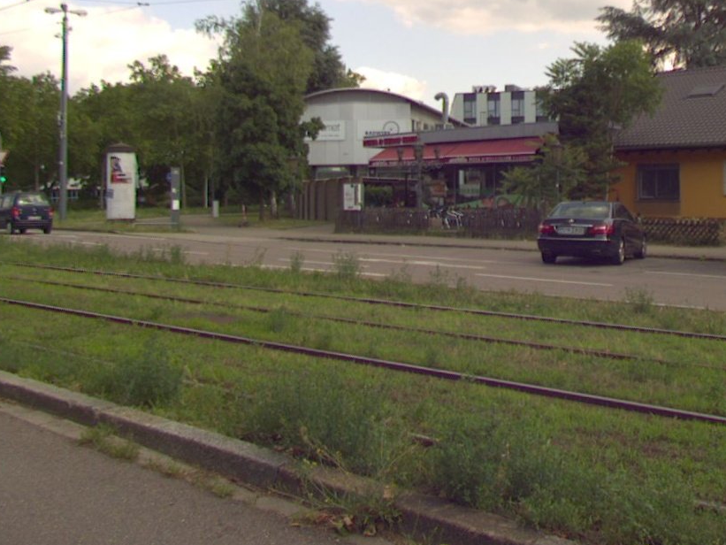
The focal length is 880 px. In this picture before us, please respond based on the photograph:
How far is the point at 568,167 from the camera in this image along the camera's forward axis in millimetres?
29286

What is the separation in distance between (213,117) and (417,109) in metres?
24.4

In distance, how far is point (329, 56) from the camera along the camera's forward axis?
74319 millimetres

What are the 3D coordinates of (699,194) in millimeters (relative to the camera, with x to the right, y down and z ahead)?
(12894, -2847, 32563)

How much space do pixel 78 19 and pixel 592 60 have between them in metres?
27.4

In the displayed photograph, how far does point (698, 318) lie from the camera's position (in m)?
9.69

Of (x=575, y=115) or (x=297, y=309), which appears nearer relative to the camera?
(x=297, y=309)

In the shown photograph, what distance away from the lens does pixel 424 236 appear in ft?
107

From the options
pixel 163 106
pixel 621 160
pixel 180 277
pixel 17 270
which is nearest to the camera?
pixel 180 277

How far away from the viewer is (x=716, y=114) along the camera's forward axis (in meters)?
33.6

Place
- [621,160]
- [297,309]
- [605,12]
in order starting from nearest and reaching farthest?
[297,309] → [621,160] → [605,12]

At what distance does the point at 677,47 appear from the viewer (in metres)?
55.8

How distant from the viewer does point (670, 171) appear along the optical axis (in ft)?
110

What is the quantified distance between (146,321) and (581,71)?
25.9 metres

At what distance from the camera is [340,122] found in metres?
69.8

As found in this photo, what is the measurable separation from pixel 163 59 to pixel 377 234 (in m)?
44.5

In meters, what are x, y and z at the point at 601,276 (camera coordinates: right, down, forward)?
(4.68, 0.11, 17.00)

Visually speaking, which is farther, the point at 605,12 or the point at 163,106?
the point at 163,106

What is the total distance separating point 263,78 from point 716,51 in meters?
29.9

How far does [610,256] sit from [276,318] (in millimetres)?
10200

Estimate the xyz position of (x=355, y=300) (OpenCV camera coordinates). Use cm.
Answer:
(-7, 35, 1211)

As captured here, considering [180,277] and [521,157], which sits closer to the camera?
[180,277]

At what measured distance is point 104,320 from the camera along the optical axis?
10796 millimetres
